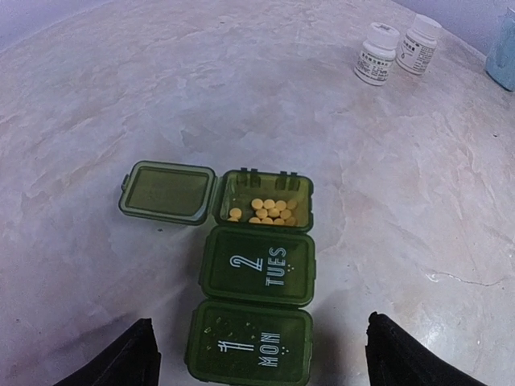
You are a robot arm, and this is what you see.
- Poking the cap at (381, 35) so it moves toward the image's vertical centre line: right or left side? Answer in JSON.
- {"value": "right"}
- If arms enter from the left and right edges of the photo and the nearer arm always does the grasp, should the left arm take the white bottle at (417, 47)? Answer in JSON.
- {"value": "no"}
